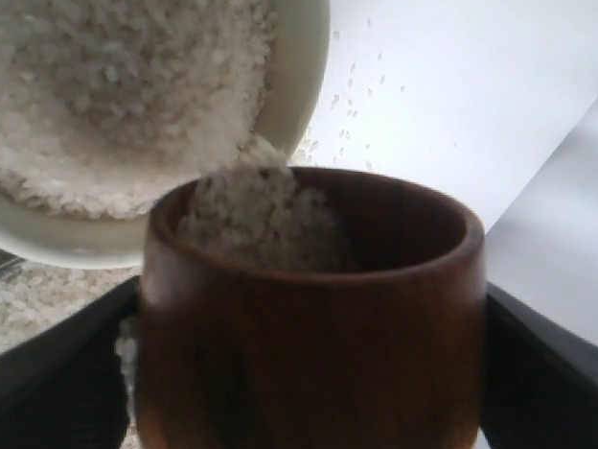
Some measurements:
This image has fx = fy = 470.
Operator: Give a pixel on a wooden cup, and its distance along the optical axis in centimeters. If it isn't there, say 'null'.
Robot: [310, 319], 6.9 cm
Operator: how far apart pixel [209, 65] and the rice at [254, 218]
Measure in centimeters. If it isn't there, say 'null'.
Robot: 6.7 cm
Operator: Could you tell me how far apart pixel [78, 216] and pixel [57, 391] really are? Measure in centimeters.
Robot: 8.9 cm
Operator: does pixel [119, 395] exceed 20 cm in distance from the camera
Robot: no
